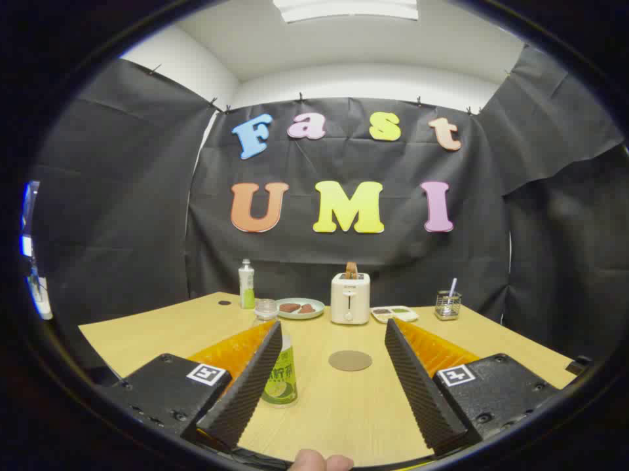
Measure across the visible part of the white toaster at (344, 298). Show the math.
Real size ≈ 11.7 cm
Edge pixels: (331, 298), (369, 298)
Size in pixels = 369 − 331 = 38 px
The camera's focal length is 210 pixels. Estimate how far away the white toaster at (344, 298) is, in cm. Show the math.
Distance = focal length × real size / size in pixels = 210 × 11.7 / 38 = 64.7 cm
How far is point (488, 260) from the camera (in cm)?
88.6
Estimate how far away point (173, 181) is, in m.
0.802
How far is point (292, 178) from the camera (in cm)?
101.9
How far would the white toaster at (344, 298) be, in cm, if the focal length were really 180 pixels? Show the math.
Distance = focal length × real size / size in pixels = 180 × 11.7 / 38 = 55.4 cm
